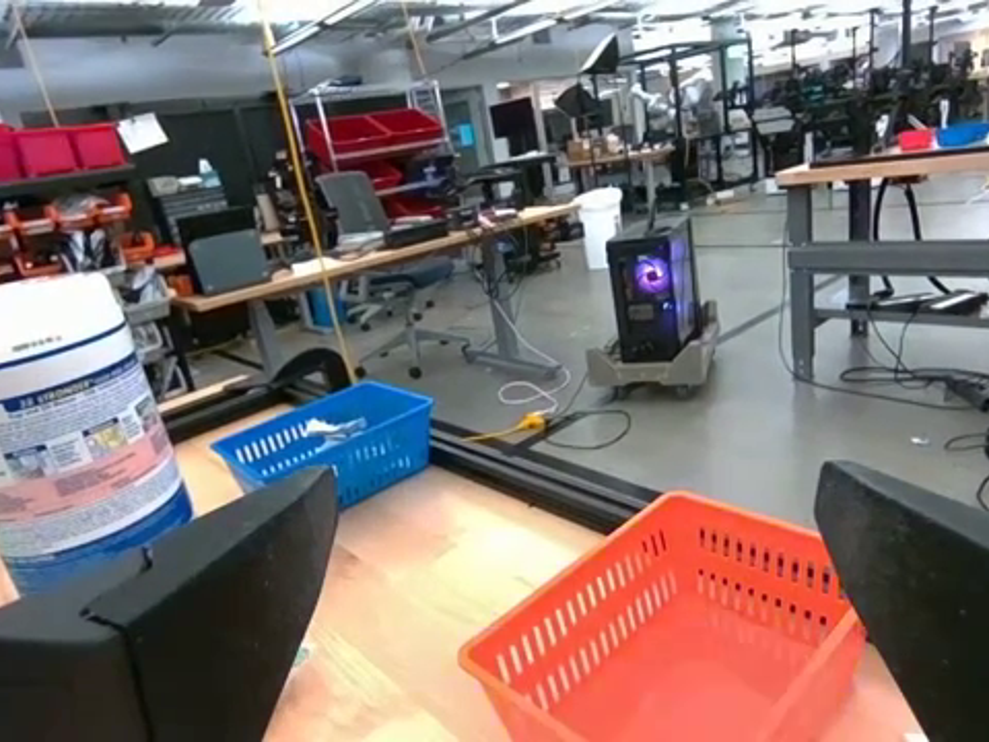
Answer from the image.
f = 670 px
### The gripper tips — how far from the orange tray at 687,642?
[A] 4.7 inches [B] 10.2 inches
[B] 10.2 inches

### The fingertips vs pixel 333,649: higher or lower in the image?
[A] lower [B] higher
[B] higher

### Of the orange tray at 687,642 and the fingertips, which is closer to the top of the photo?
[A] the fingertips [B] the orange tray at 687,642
[A] the fingertips

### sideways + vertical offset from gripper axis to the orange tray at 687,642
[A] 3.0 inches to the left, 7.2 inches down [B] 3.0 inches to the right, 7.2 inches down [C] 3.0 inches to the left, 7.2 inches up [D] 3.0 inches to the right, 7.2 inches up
[B] 3.0 inches to the right, 7.2 inches down

